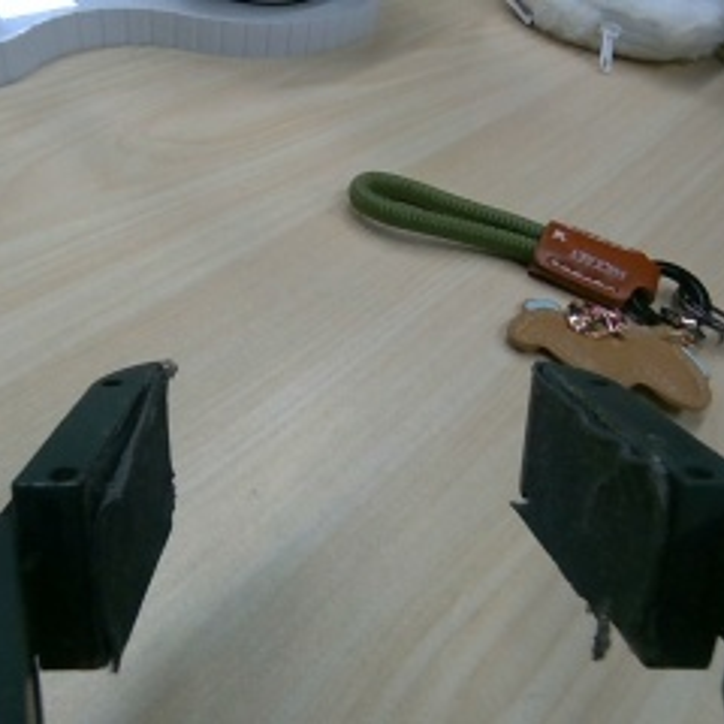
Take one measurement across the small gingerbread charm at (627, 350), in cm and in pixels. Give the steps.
Actual span ≈ 5.4 cm
Opposite edges: (524, 312), (708, 380)
Span in pixels = √((708 − 524)² + (380 − 312)²) = 196 px
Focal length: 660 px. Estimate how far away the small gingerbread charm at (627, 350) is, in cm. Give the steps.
Depth = focal length × actual span ÷ span in pixels = 660 × 5.4 ÷ 196 = 18.2 cm
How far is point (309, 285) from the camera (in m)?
0.198
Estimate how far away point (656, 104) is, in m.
0.319
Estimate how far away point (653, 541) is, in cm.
7.0
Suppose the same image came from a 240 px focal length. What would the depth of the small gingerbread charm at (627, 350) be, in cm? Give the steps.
Depth = focal length × actual span ÷ span in pixels = 240 × 5.4 ÷ 196 = 6.6 cm
